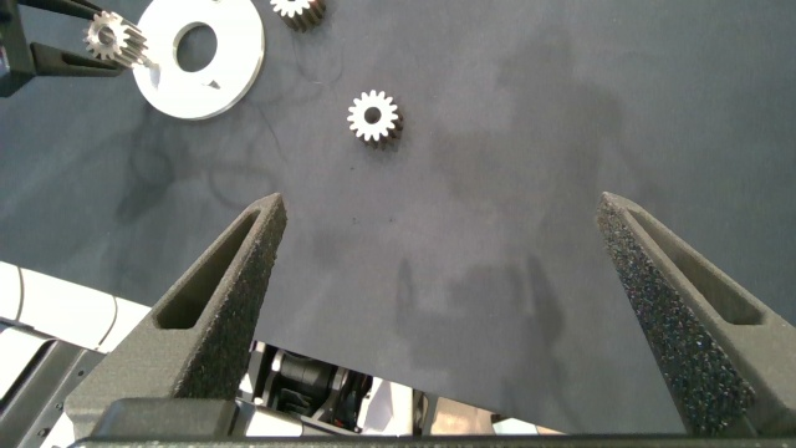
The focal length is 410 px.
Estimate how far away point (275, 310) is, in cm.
35.5
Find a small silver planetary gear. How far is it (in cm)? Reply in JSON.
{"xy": [377, 118], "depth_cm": 34.1}
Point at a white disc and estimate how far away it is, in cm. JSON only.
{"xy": [189, 95], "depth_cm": 38.0}
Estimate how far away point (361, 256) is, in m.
0.34
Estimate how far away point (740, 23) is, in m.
0.30
